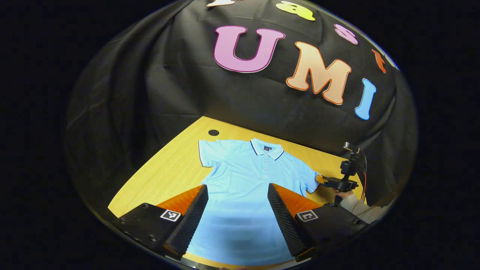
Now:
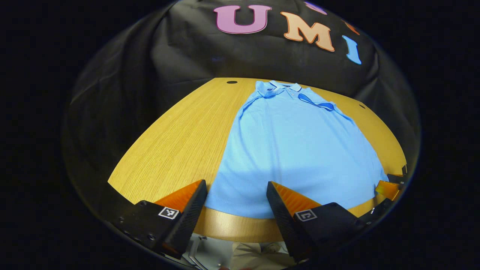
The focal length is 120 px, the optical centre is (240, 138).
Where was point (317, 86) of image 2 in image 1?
[305, 144]
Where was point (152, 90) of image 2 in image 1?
[142, 116]
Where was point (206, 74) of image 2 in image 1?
[195, 110]
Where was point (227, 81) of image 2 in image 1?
[211, 129]
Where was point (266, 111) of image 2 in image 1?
[219, 196]
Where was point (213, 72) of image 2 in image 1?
[202, 108]
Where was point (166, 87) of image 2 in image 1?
[155, 115]
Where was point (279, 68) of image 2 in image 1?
[269, 122]
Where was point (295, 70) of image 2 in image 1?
[287, 126]
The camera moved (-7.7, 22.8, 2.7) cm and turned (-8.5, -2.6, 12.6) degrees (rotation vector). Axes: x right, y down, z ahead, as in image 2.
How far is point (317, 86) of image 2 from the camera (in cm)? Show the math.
In image 1: (305, 144)
Lens distortion: too large to triangulate
Estimated depth ≈ 55.9 cm
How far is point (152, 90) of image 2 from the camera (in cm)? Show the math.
In image 1: (142, 116)
Lens distortion: too large to triangulate
Estimated depth ≈ 53.2 cm
